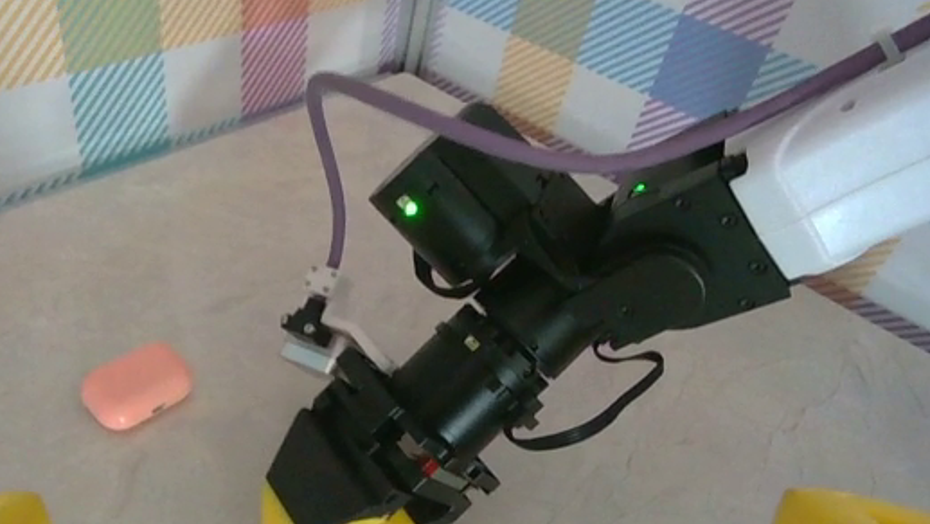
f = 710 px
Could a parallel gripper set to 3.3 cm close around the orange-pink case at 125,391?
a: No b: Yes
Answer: a
